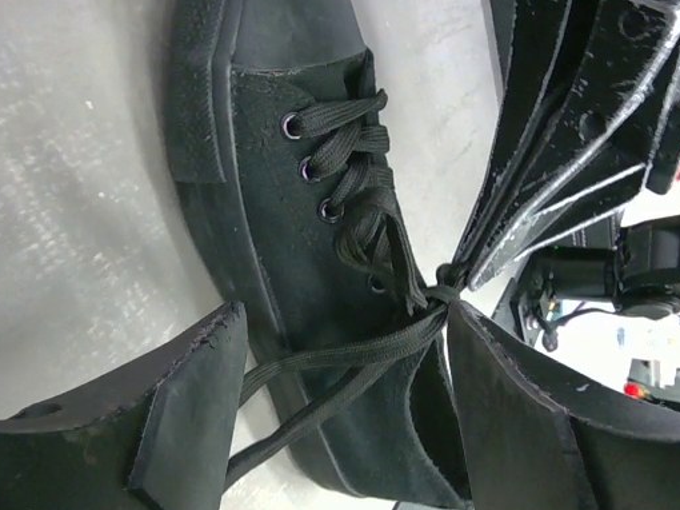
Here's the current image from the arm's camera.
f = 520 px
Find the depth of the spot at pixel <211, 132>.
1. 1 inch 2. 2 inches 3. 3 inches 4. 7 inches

4

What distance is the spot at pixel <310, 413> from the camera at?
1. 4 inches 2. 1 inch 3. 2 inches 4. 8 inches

4

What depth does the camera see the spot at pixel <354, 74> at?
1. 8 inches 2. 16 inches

1

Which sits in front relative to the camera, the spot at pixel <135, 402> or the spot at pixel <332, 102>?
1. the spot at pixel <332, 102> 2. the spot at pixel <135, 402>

2

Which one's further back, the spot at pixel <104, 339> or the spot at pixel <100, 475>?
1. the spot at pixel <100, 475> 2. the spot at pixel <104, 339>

2

